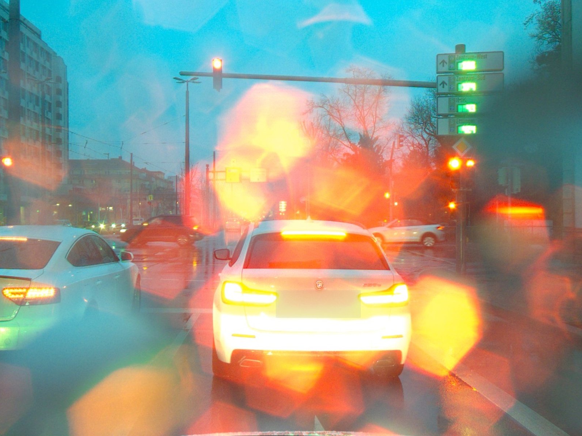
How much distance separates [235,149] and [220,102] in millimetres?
5492

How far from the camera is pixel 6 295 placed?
4.95 metres

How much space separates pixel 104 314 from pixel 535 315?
6.40 metres

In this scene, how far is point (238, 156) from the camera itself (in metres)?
68.9

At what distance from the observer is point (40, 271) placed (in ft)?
17.2

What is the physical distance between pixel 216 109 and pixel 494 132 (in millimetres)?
54552

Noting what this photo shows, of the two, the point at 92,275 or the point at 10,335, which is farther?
the point at 92,275

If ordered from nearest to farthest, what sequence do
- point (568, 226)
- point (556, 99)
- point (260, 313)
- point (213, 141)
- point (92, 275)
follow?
point (260, 313)
point (92, 275)
point (556, 99)
point (568, 226)
point (213, 141)

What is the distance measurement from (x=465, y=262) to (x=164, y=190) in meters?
45.4

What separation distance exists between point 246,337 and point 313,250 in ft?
2.93

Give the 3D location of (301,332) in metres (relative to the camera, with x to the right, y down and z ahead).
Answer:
(0.08, 0.90, 4.84)

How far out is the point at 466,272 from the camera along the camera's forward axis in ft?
16.3

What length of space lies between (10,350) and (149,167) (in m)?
44.5

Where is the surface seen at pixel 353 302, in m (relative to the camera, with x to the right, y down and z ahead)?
(0.51, 0.66, 4.85)

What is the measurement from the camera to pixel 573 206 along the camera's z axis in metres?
18.4

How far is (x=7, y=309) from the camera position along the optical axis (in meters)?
4.94

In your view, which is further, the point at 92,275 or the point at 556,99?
the point at 556,99

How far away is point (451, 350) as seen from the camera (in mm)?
4888

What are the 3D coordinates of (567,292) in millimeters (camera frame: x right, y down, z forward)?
(5247, 1347, 11297)

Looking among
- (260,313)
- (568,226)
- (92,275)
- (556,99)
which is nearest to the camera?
(260,313)

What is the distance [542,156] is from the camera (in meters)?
16.0

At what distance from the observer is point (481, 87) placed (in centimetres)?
1633

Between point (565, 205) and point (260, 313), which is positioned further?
point (565, 205)
